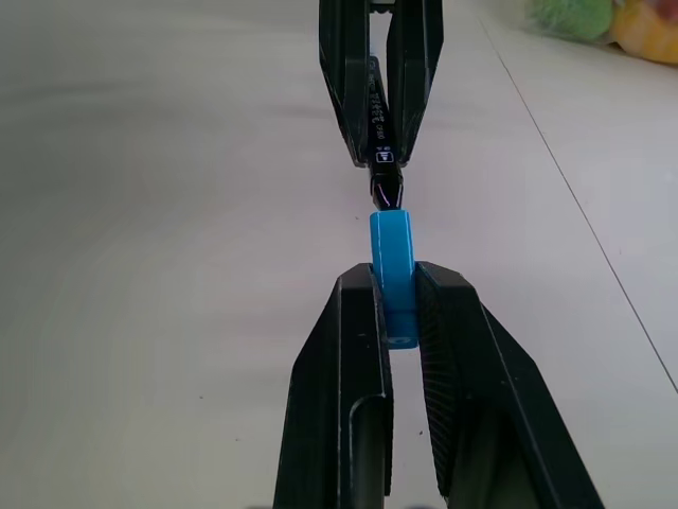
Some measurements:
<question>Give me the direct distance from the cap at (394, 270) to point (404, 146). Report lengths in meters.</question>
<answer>0.051 meters.</answer>
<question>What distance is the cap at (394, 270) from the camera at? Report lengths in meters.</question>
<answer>0.097 meters.</answer>
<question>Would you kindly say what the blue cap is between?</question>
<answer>The blue cap is between the two jaws of the lower gripper.</answer>
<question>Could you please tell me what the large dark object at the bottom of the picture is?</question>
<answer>A robot gripper</answer>
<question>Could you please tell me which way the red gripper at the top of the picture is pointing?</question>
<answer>The gripper at the top is black rather than red, and it points down towards the bottom of the picture.</answer>
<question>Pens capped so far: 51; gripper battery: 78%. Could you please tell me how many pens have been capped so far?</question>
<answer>So far, 51 pens have been capped.</answer>
